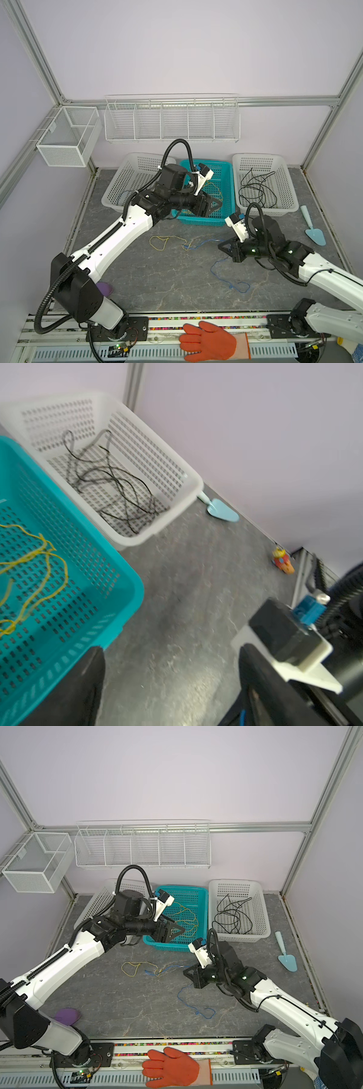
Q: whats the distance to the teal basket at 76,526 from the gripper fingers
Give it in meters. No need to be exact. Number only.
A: 0.27
